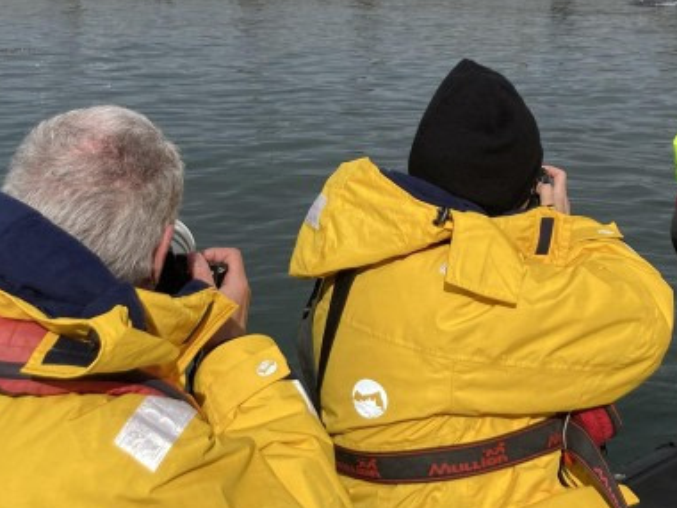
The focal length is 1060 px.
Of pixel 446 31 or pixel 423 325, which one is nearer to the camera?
pixel 423 325

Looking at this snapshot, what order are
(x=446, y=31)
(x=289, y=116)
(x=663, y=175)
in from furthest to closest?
(x=446, y=31), (x=289, y=116), (x=663, y=175)

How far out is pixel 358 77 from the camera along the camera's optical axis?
17.1 m

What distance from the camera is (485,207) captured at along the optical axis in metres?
2.55

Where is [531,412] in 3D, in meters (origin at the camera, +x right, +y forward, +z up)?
(0.43, 2.39, -0.35)

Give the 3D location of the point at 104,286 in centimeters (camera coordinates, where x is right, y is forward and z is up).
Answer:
(-41, 189, -5)

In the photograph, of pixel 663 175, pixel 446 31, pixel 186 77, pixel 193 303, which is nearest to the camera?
pixel 193 303

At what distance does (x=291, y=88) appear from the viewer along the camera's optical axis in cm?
1621

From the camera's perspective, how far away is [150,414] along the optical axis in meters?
1.87

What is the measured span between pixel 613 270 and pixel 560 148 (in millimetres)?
10066

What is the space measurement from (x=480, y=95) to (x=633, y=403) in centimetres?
424

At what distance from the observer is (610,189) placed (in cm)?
1052

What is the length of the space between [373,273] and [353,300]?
0.28 feet

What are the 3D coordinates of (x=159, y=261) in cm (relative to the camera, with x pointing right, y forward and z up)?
(-37, 224, -1)

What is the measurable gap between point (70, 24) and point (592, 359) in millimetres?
23965

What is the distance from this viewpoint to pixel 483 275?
2293 millimetres

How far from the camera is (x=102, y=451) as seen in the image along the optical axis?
178cm

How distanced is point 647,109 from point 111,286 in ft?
44.2

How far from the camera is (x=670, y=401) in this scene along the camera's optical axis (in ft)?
20.7

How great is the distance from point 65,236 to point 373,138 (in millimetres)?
11056

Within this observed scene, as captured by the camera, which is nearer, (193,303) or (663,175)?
(193,303)

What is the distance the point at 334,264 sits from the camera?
95.5 inches

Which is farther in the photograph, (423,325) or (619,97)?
(619,97)
